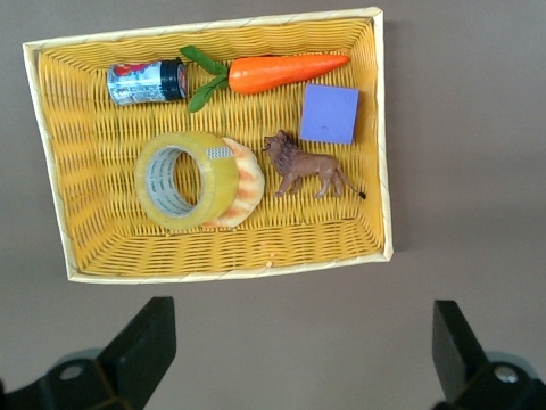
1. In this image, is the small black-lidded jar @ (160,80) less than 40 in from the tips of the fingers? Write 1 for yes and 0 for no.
1
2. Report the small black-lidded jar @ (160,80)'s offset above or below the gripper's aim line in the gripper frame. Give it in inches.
3.9 up
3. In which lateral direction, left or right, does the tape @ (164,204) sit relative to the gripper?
left
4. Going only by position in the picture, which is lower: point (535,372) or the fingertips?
point (535,372)
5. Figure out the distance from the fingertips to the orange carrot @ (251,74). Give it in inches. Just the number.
15.2
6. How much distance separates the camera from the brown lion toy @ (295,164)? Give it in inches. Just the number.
20.9
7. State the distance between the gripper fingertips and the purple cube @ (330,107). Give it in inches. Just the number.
13.6
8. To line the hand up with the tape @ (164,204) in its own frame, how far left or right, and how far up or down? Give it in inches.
7.4 left and 1.8 down
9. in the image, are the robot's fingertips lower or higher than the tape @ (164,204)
lower
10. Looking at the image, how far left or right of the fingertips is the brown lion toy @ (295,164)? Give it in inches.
1.4 left
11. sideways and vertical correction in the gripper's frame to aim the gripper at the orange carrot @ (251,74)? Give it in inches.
3.3 left and 4.2 up
